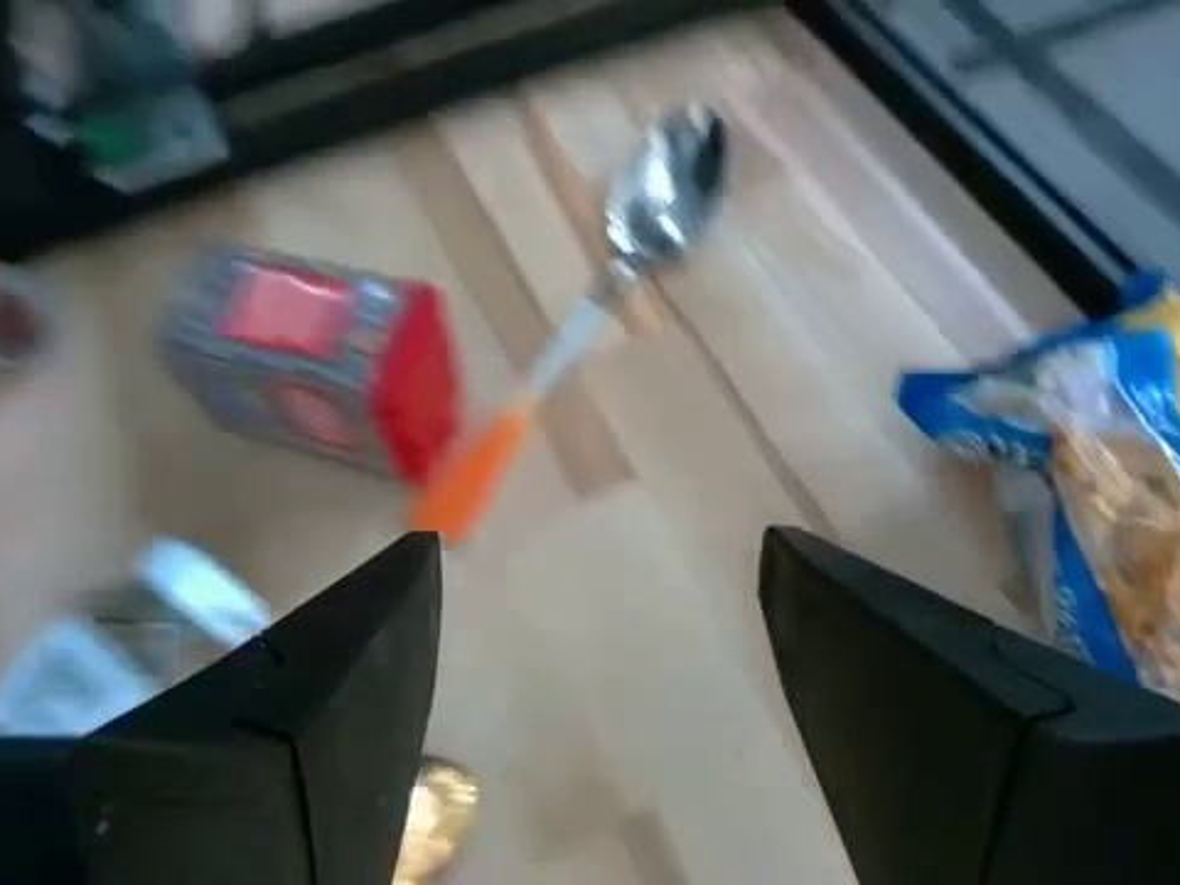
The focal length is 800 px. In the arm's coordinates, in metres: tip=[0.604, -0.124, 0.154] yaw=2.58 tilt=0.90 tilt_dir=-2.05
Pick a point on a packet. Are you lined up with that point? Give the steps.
Packet: pixel (1176, 451)
Spot straight below the gripper: (632, 759)
Offset right in the picture ≈ 0.155 m
Offset up in the picture ≈ 0.071 m
Picture right, in the arm's axes = (cos(yaw), sin(yaw)) = (cos(2.58), sin(2.58)) = (-0.846, 0.533)
Picture up, in the arm's axes = (-sin(yaw), cos(yaw)) = (-0.533, -0.846)
Move = offset right × picture right + offset up × picture up = 0.155 × (-0.846, 0.533) + 0.071 × (-0.533, -0.846) = (-0.169, 0.023) m
Target = tip + move = (0.604, -0.124) + (-0.169, 0.023) = (0.435, -0.101) m
Distance to move = √((-0.169)² + 0.023²) = 0.171 m
Lined up (within 0.02 m)? 0.171 ≥ 0.02, so no
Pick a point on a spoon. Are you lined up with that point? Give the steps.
Spoon: pixel (662, 197)
Spot straight below the gripper: (632, 759)
Offset right in the picture ≈ 0.023 m
Offset up in the picture ≈ 0.199 m
Picture right, in the arm's axes = (cos(yaw), sin(yaw)) = (cos(2.58), sin(2.58)) = (-0.846, 0.533)
Picture up, in the arm's axes = (-sin(yaw), cos(yaw)) = (-0.533, -0.846)
Move = offset right × picture right + offset up × picture up = 0.023 × (-0.846, 0.533) + 0.199 × (-0.533, -0.846) = (-0.126, -0.156) m
Target = tip + move = (0.604, -0.124) + (-0.126, -0.156) = (0.478, -0.280) m
Distance to move = √((-0.126)² + (-0.156)²) = 0.201 m
Lined up (within 0.02 m)? 0.201 ≥ 0.02, so no
